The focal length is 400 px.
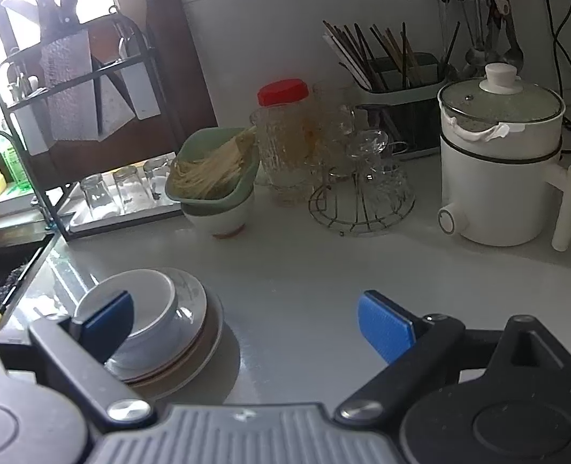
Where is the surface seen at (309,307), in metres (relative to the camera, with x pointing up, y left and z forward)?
(-0.092, -0.030, 0.476)

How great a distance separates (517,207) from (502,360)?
1.449 feet

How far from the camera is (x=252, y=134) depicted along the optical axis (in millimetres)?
561

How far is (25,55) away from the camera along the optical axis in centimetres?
52.2

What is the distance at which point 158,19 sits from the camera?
0.60m

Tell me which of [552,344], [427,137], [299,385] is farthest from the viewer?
[427,137]

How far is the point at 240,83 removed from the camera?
0.72m

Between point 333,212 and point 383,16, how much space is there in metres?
0.39

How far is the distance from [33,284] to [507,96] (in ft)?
2.61

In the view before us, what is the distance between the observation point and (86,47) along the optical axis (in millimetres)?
513

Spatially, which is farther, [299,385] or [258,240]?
[258,240]

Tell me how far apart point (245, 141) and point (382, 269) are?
255 mm

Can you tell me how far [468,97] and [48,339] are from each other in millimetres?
487

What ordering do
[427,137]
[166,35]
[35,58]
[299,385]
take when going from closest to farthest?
1. [299,385]
2. [35,58]
3. [166,35]
4. [427,137]

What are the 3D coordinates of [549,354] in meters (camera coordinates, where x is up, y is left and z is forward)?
(-0.030, -0.063, 0.076)

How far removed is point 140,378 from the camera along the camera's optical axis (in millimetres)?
363

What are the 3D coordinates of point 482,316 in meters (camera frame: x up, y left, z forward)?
(-0.098, -0.225, 0.404)

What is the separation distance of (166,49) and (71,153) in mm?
264

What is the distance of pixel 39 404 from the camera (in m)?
0.05

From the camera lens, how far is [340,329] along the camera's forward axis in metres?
0.44

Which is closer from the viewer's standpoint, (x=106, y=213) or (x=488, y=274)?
(x=488, y=274)

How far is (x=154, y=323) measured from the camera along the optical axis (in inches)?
14.54
